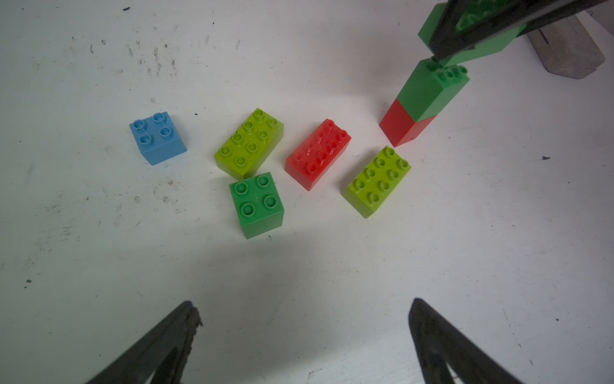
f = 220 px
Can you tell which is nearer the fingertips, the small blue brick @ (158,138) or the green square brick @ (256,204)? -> green square brick
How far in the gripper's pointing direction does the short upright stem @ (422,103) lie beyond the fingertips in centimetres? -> 13.9
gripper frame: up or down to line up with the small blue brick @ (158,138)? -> up
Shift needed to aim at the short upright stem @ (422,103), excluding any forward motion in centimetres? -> 10.4 to the right and 6.5 up
